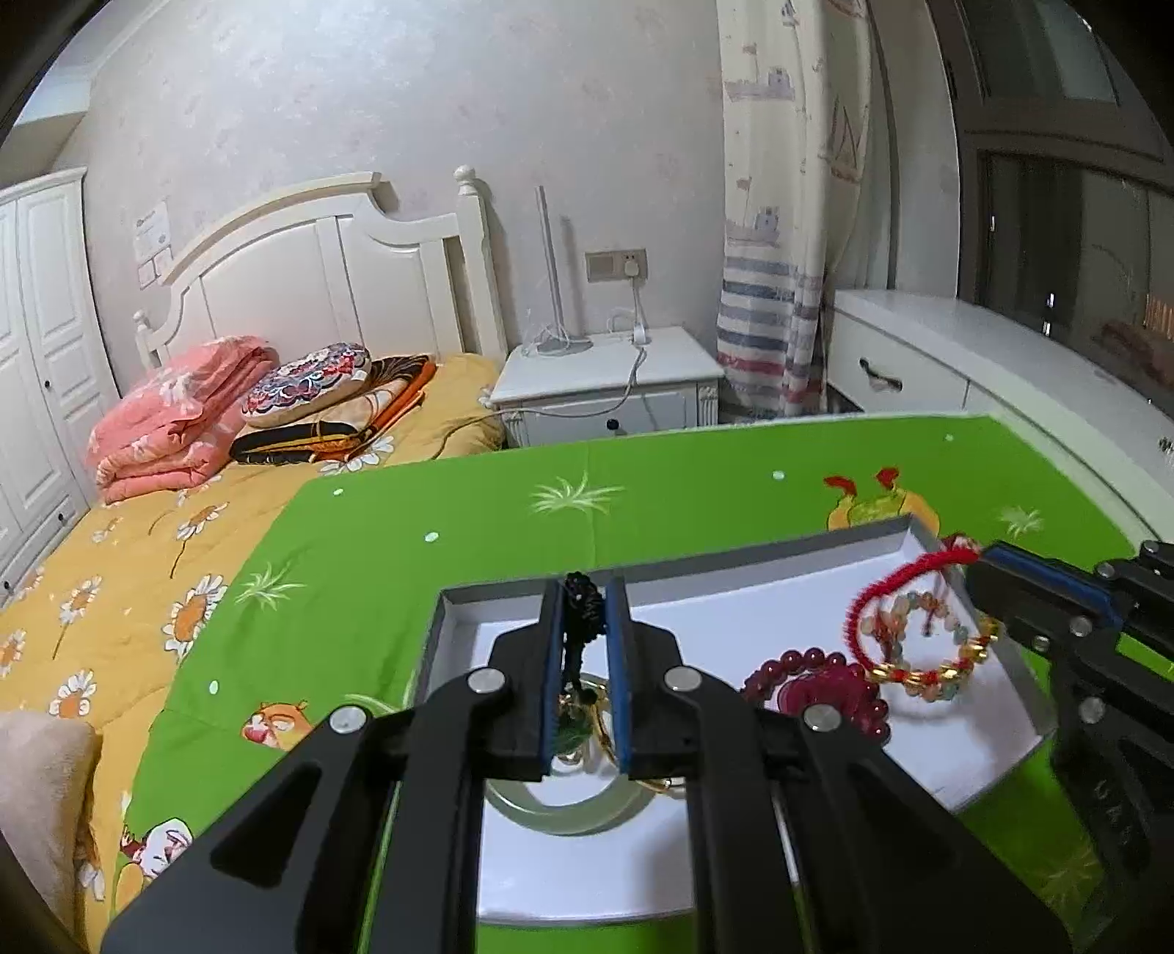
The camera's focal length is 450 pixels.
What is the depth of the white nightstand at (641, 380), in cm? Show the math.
Actual size ≈ 51.8 cm
Endpoints: (492, 399), (722, 371)
Size in pixels = √((722 − 492)² + (399 − 371)²) = 232 px
Distance = focal length × actual size ÷ size in pixels = 450 × 51.8 ÷ 232 = 100.5 cm
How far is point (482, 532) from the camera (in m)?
0.324
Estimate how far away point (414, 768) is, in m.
0.054
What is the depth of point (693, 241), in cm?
115.7
